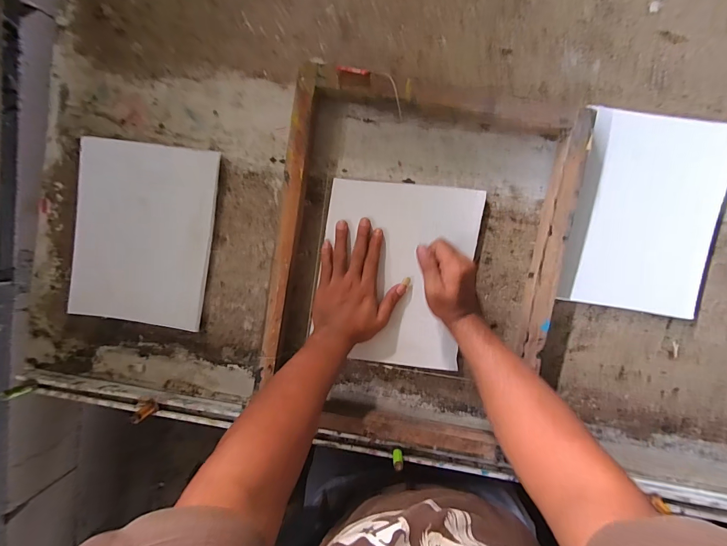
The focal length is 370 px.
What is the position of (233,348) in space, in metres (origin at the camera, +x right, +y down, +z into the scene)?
(-0.206, 0.119, 0.581)

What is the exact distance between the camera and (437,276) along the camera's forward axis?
0.472m

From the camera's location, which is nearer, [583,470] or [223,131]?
[583,470]

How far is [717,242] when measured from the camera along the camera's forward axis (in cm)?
52.0

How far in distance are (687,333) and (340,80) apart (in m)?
0.615

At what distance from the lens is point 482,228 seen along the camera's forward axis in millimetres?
538

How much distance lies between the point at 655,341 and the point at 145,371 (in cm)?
78.2

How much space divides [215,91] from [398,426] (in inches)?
22.16

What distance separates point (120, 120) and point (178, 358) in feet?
1.227

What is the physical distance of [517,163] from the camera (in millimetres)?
534

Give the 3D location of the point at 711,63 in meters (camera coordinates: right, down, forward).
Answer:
(0.480, -0.289, 0.499)

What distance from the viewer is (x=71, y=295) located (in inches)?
22.45

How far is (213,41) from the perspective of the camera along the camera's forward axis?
536 mm

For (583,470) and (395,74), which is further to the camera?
(395,74)

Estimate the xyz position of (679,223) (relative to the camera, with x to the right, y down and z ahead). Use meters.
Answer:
(0.445, -0.070, 0.508)

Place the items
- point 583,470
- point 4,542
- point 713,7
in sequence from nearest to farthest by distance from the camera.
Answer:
1. point 583,470
2. point 713,7
3. point 4,542

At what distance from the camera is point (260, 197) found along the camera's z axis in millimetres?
560

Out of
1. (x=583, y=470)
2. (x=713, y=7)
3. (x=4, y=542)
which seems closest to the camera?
(x=583, y=470)

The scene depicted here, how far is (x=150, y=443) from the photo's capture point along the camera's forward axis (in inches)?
48.44

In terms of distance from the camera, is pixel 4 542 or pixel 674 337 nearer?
pixel 674 337

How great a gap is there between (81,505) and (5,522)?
0.292 m

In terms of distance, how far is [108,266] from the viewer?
568 millimetres

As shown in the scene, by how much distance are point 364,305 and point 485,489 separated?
1.225 feet
